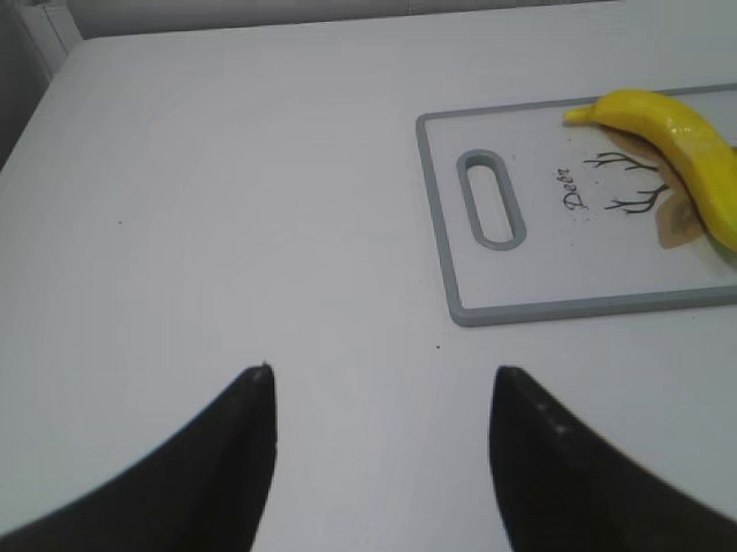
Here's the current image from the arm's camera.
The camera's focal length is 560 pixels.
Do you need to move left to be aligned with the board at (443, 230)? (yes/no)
no

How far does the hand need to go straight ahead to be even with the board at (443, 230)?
318 millimetres

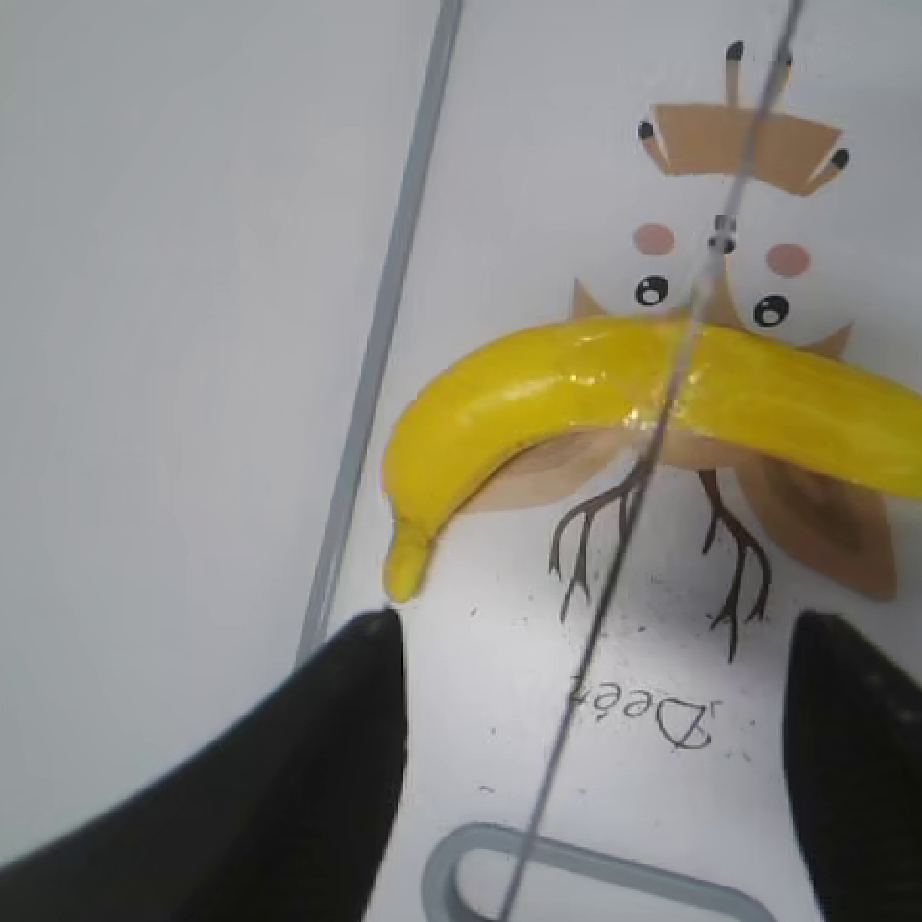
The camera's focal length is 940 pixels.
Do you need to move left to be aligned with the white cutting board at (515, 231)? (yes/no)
yes

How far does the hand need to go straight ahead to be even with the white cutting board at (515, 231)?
218 millimetres

